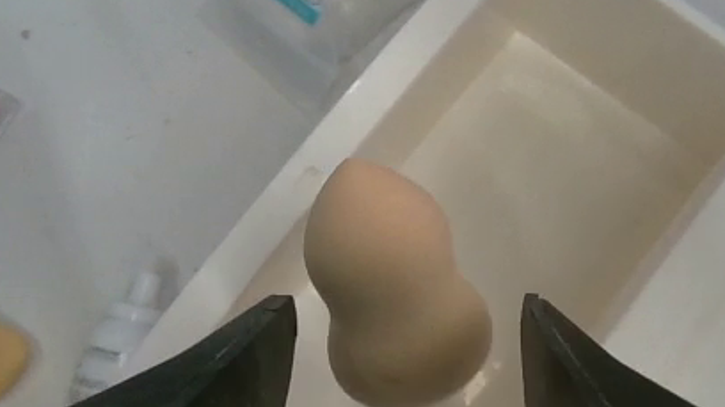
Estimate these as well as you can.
**Question:** how far from the tan egg-shaped sponge near column 395, row 285 are the gripper tips right now
Use cm. Return JSON.
**Answer:** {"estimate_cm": 0.9}

